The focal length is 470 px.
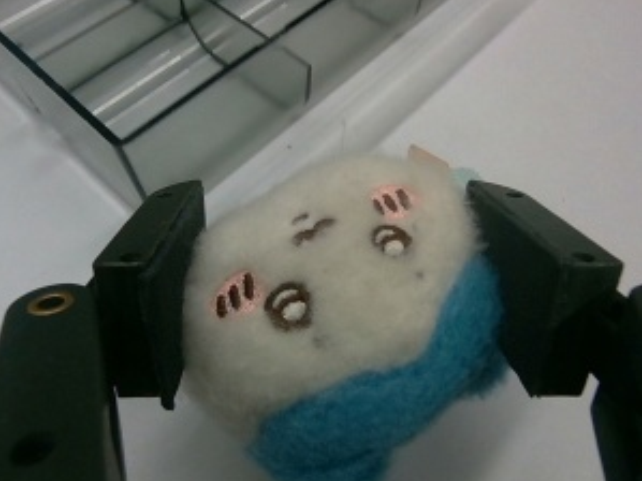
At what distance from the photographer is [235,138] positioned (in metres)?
0.13

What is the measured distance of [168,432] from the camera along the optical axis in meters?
0.11

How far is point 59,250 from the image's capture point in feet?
0.44

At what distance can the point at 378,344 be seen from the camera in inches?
2.87

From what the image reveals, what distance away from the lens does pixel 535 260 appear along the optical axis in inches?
3.03

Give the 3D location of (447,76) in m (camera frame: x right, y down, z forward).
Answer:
(0.047, -0.061, 0.174)

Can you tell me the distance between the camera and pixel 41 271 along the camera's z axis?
0.425ft

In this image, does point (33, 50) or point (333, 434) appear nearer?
point (333, 434)

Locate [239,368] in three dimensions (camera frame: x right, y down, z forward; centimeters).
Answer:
(-1.3, 2.0, 7.4)

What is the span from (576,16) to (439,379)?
0.609 ft

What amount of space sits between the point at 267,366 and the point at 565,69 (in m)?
0.17

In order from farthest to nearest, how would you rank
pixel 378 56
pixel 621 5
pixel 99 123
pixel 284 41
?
pixel 621 5 > pixel 378 56 > pixel 284 41 > pixel 99 123

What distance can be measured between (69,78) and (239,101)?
8.3cm

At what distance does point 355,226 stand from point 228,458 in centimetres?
6.8

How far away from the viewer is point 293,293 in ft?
0.25

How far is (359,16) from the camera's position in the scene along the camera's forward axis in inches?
5.55

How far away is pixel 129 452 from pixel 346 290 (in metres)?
0.07

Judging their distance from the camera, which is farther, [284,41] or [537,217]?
[284,41]

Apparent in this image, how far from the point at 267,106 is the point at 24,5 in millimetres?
120

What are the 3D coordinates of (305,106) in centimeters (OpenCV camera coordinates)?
(-0.5, -4.5, 15.7)

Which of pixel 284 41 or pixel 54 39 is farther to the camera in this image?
pixel 54 39

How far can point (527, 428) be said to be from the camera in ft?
0.39

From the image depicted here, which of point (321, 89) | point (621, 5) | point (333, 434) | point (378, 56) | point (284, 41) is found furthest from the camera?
point (621, 5)
